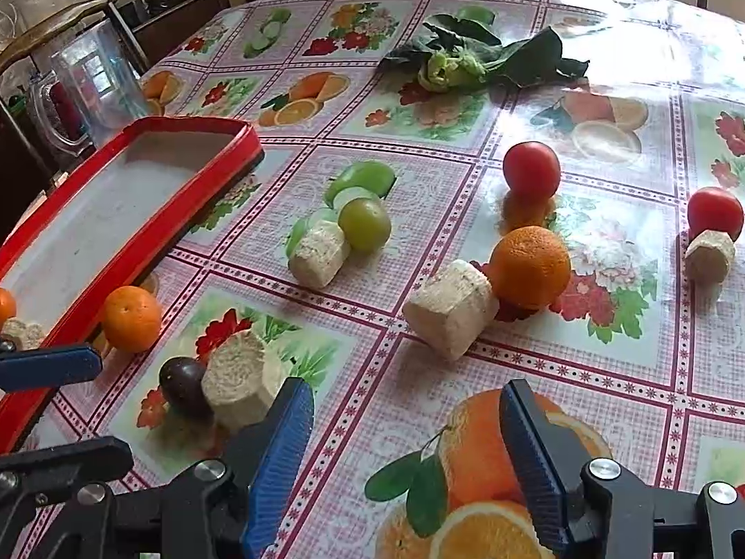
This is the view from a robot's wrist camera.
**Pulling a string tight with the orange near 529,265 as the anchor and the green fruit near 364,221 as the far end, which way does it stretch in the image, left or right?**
left

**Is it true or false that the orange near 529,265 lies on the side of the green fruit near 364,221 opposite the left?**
true

